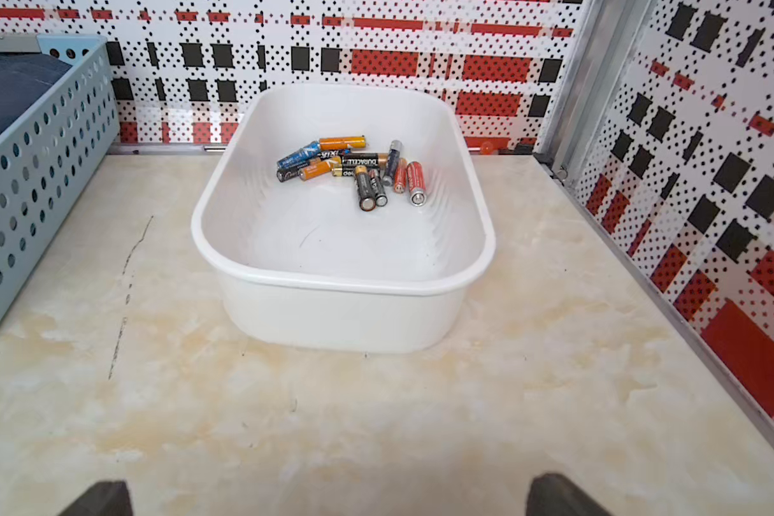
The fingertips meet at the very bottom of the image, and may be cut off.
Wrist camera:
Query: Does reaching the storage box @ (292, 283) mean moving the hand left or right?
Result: Left.
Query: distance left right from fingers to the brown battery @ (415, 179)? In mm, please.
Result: Right 78 mm.
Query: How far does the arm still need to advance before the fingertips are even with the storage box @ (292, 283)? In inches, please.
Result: 4.9 in.
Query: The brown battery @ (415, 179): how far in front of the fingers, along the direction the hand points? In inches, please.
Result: 12.2 in.
